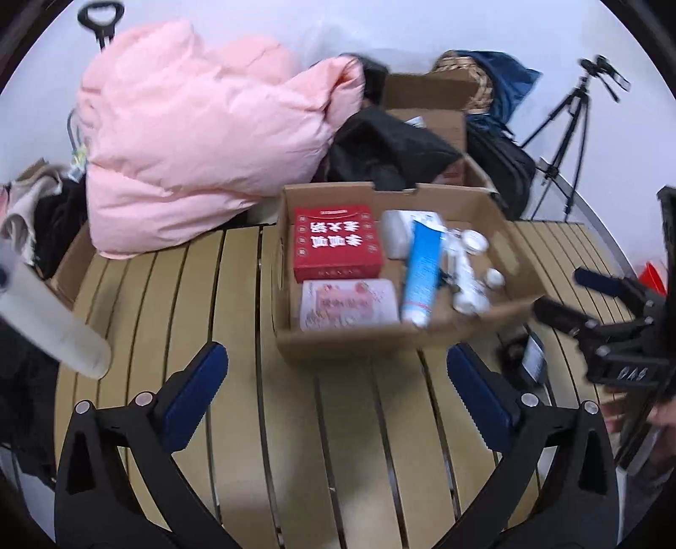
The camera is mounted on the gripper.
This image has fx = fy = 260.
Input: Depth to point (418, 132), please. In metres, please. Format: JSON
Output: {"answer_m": 0.333}
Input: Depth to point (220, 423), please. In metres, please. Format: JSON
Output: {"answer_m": 0.204}
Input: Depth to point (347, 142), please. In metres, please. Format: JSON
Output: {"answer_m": 0.359}
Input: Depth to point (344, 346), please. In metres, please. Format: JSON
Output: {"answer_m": 0.213}
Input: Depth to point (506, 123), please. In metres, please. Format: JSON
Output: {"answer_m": 0.588}
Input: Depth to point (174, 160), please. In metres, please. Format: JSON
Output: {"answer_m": 0.236}
